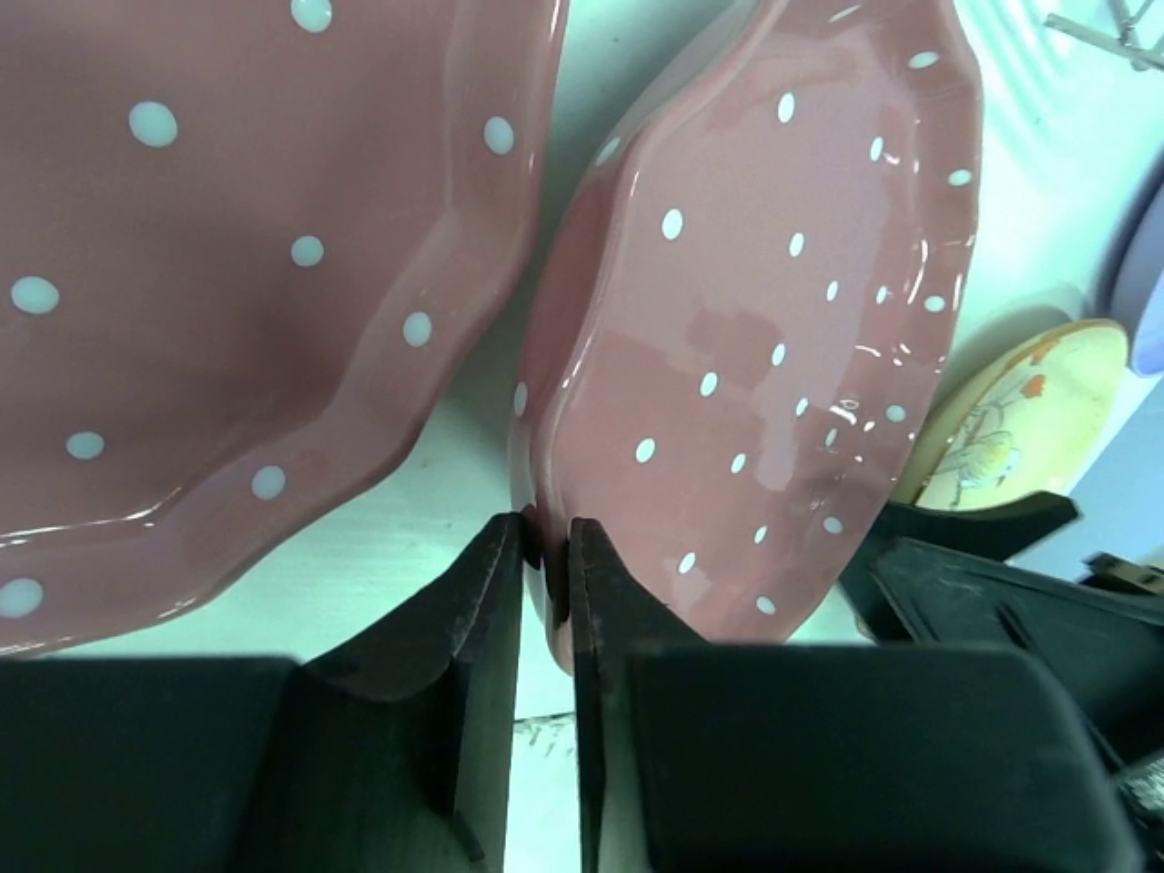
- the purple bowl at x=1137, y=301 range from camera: 35.0 cm
